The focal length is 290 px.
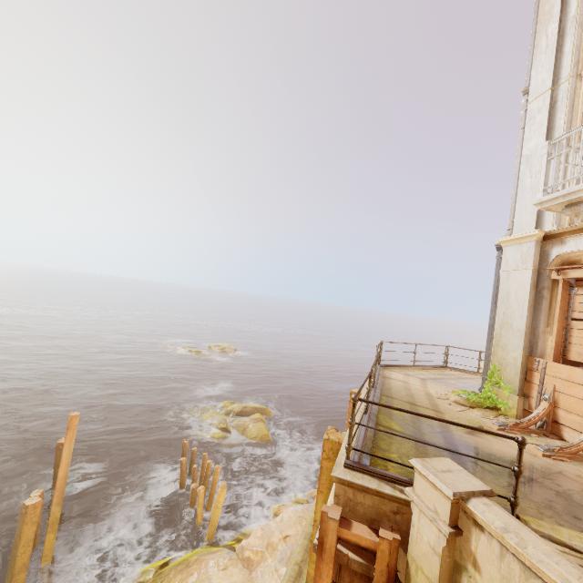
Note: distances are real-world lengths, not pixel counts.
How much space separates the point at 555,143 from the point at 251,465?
2085 centimetres

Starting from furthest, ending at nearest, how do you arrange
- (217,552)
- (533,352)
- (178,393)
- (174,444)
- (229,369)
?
(229,369)
(178,393)
(174,444)
(217,552)
(533,352)

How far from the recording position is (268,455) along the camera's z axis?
64.5 feet

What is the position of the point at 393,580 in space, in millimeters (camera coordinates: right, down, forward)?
(1198, 3413, 3439)

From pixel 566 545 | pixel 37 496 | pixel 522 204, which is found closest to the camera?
pixel 566 545

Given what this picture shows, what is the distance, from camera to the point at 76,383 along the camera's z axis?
1127 inches

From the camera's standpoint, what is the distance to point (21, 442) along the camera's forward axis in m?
18.3

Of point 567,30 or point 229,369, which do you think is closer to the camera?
point 567,30

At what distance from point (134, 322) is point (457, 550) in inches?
3140

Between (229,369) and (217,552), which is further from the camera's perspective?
(229,369)

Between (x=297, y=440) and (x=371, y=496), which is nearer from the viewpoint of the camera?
(x=371, y=496)

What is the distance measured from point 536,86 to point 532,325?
260 inches

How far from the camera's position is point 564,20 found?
7609 mm

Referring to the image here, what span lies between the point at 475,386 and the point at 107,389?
30819 mm

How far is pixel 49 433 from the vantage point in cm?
1966

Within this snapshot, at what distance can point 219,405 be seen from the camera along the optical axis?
25.3 m

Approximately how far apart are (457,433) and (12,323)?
70.2m

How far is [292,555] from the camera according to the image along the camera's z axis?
895 cm

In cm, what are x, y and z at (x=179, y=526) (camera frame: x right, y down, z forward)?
(-516, 1089, 1348)

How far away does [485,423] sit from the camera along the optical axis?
22.2 ft

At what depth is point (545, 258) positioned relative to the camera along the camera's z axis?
729cm

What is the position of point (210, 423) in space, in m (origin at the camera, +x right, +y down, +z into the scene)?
(-6.03, 9.84, 21.80)

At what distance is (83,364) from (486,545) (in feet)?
138
